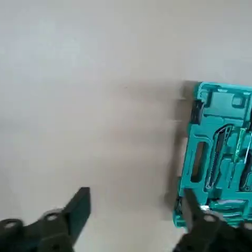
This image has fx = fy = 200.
Prompt: Looking at the image, how far left or right of the fingertips is the case @ (247,152)?
Response: right by 0.238 m

Prompt: After going 0.7 m forward, am I still short of the case @ (247,152)? Return a boolean.
Response: false

